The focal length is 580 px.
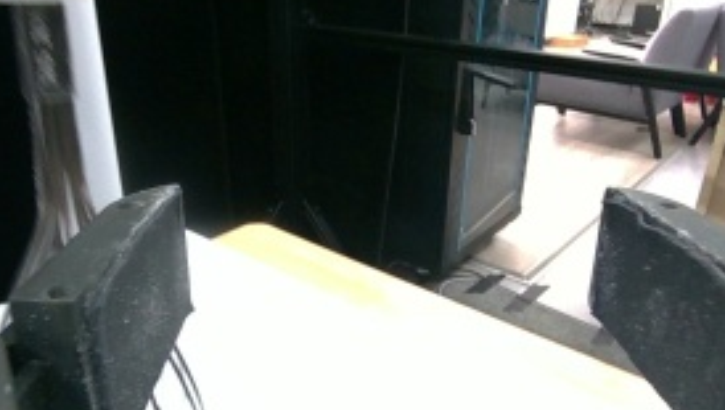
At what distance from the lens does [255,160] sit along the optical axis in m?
1.612

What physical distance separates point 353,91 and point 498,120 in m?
0.592

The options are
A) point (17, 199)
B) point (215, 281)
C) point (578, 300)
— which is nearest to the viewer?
point (215, 281)

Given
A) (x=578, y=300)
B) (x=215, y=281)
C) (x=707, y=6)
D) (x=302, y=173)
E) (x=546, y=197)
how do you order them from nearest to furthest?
(x=215, y=281) → (x=302, y=173) → (x=578, y=300) → (x=546, y=197) → (x=707, y=6)

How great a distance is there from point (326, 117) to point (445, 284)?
0.704 m

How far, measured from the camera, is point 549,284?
6.264ft

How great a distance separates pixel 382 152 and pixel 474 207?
54.5cm

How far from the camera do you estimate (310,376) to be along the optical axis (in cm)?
45.2

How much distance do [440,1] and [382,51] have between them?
20.4 cm

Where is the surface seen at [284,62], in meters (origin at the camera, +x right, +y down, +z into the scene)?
(-0.202, -0.370, 1.488)

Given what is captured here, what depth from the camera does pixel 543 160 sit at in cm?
308.9

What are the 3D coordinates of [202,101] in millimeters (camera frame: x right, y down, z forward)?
(-394, -255, 1413)

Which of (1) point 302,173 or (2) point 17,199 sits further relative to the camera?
(1) point 302,173

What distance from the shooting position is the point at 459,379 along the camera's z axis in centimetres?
45.2

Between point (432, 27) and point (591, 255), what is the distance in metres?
1.086

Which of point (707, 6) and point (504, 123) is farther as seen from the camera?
point (707, 6)

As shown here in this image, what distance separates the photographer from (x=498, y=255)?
2.103 m

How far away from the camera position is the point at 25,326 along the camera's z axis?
6.9 centimetres

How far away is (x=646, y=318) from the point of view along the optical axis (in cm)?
9.3

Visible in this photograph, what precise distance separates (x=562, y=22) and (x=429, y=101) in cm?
403.4

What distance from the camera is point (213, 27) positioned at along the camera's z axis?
1378 mm

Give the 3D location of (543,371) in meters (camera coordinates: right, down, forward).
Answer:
(0.153, 0.141, 0.486)

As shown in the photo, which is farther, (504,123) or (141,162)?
(504,123)
